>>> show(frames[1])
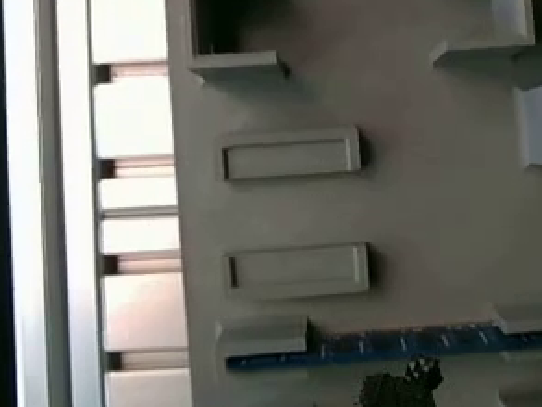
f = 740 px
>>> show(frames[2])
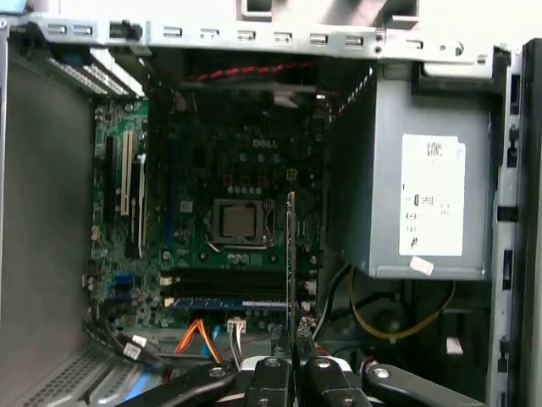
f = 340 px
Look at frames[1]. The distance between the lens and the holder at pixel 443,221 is 297 mm.
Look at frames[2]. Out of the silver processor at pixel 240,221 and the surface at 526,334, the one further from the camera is the silver processor at pixel 240,221.
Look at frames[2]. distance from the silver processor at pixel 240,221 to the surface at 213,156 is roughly 75 mm
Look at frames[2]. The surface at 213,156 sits 358 mm from the camera.
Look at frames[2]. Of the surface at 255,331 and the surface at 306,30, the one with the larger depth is the surface at 255,331.
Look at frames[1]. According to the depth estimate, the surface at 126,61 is 311 mm from the camera.
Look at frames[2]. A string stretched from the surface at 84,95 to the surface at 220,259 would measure 218 mm.
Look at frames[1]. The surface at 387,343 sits 293 mm from the camera.
